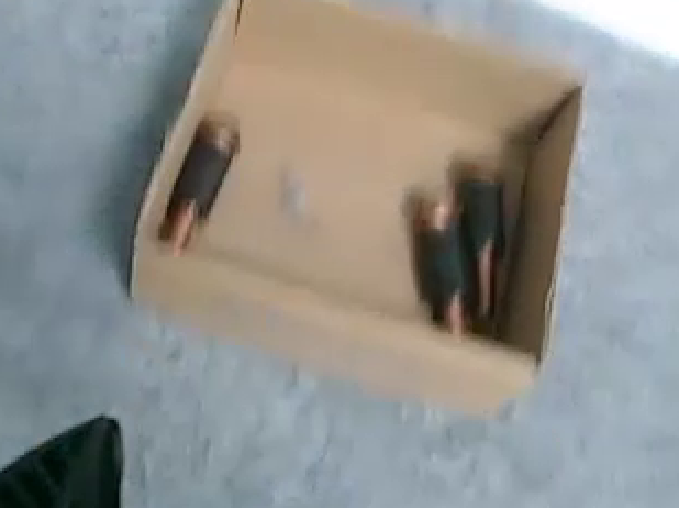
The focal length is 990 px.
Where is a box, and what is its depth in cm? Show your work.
Position in the image: (357, 106)
Opposite edges: (314, 368), (428, 26)
Size in the image = sqrt((428 - 314)**2 + (368 - 26)**2) = 360 px
Physical size ~ 15.6 cm
Depth = focal length * physical size / size in the image = 990 * 15.6 / 360 = 42.9 cm
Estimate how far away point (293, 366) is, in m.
0.40
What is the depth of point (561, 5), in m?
0.51
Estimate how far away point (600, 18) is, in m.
0.51
